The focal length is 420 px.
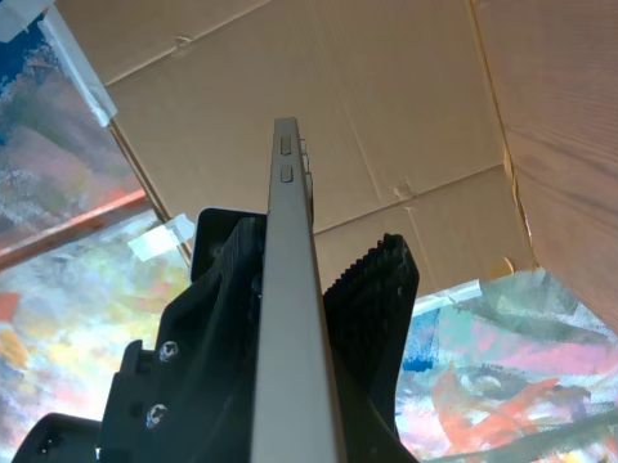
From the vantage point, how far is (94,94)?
2.188ft

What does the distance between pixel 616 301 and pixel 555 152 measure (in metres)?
0.201

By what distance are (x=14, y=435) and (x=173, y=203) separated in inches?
30.43

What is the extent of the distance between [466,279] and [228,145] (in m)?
0.508

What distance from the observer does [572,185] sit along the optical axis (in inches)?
21.21

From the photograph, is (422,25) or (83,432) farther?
(422,25)

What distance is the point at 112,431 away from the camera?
5.35 inches

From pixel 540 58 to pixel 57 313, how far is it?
0.942 metres

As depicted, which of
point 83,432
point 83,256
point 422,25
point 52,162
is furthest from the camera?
point 83,256

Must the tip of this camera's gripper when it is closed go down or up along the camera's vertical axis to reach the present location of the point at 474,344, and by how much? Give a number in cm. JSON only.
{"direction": "down", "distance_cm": 19.7}

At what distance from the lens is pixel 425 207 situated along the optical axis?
0.756 m

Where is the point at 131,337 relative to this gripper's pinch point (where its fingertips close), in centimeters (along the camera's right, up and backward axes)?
(-36.9, -19.1, -76.7)

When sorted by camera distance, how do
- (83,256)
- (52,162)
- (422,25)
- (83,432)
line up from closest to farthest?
(83,432) → (422,25) → (52,162) → (83,256)

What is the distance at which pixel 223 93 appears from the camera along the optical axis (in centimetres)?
66.9

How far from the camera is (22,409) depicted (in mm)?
948

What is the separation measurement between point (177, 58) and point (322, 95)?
0.783ft

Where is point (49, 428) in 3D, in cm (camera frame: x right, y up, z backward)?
(-12.4, -9.5, -19.0)

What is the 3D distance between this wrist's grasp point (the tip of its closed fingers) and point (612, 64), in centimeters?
43.1

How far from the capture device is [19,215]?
752 mm

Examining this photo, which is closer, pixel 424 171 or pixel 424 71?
pixel 424 71

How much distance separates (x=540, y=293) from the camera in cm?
82.9

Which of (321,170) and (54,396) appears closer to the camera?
(321,170)

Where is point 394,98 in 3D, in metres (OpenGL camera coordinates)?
(0.136, 0.214, -0.679)

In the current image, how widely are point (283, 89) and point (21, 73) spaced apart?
0.436m

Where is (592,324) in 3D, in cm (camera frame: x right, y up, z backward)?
(55.5, -18.3, -85.3)

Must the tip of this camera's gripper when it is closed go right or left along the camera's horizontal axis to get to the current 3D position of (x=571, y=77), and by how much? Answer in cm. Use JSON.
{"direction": "right", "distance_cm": 27.7}

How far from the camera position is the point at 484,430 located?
3.189 ft
